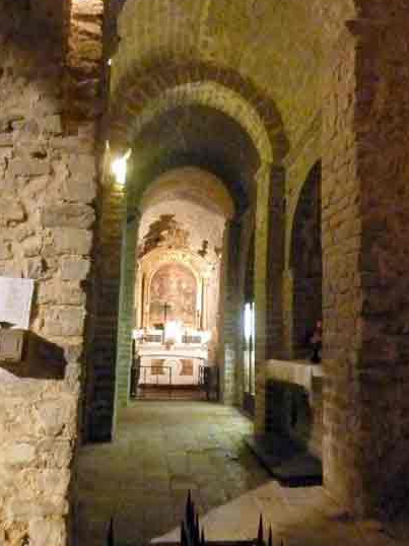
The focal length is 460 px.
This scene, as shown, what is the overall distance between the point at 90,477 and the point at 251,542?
2.90m

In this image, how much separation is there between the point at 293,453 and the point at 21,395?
3.88m

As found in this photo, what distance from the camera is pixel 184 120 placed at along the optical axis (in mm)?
8853

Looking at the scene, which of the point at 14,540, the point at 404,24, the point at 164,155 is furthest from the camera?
the point at 164,155

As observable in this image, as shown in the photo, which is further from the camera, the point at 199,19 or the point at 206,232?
the point at 206,232

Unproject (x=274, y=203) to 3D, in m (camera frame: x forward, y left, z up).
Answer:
(6.92, -1.06, 1.05)

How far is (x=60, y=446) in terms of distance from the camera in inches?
108

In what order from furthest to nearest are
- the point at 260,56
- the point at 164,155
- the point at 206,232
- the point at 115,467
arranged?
the point at 206,232, the point at 164,155, the point at 260,56, the point at 115,467

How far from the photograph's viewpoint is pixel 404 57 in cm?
408

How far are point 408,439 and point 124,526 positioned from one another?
2355 mm

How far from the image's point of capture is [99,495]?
13.7ft

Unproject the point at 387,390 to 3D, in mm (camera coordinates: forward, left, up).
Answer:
(3736, -1510, -968)

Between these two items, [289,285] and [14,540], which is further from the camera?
[289,285]

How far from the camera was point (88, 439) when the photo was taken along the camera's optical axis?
251 inches

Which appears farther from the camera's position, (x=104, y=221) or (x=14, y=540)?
(x=104, y=221)

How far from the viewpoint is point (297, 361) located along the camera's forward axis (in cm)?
583

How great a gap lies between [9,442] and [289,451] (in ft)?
12.7

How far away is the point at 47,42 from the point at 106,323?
4.58 meters

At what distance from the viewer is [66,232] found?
2932mm

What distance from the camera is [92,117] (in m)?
3.02

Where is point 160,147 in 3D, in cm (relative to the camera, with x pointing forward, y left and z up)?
(960, 91, 261)

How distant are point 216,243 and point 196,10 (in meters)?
8.70

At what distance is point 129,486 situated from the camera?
4.44m
